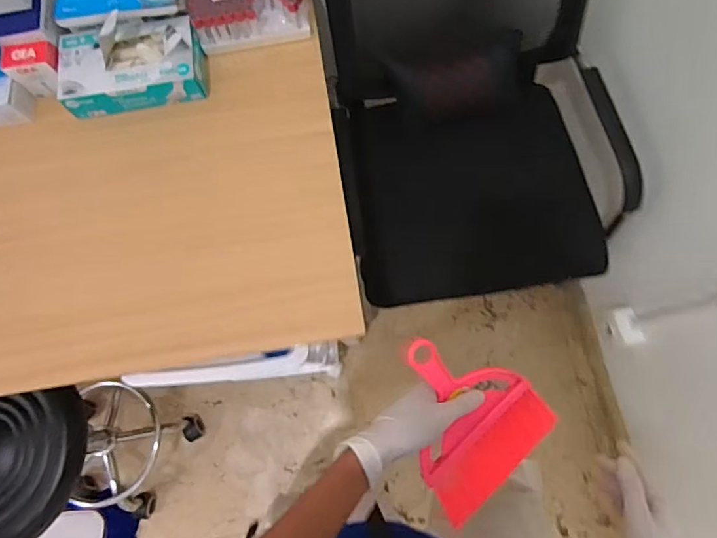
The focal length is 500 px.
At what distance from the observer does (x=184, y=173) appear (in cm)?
78.5

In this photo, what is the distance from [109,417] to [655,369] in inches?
46.44

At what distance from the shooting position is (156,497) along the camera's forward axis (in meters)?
1.261

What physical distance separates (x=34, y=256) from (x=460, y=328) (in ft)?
3.156

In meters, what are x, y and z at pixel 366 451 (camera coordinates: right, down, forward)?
(0.008, 0.165, 0.481)

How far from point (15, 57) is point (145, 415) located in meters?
0.878

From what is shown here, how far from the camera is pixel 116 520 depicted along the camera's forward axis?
3.945 feet

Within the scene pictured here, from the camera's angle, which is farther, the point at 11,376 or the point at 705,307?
the point at 705,307

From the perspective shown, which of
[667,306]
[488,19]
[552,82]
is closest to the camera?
[488,19]

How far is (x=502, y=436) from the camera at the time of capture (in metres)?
0.578

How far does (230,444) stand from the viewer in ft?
4.248

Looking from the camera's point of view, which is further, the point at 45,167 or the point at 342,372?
the point at 342,372

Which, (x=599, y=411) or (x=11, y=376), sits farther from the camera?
(x=599, y=411)

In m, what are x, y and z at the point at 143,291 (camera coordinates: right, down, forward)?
(-0.333, 0.030, 0.784)

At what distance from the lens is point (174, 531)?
4.184 feet

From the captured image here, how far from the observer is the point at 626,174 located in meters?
0.833

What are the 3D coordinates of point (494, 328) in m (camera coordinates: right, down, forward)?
(0.353, 0.148, 1.320)

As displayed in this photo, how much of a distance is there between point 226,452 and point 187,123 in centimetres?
85.7

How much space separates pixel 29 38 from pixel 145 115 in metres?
0.174

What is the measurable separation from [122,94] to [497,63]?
0.652m

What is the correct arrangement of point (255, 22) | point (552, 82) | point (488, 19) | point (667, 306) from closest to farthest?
point (255, 22), point (488, 19), point (667, 306), point (552, 82)

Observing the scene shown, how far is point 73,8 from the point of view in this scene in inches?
26.86

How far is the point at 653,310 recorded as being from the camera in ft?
3.173
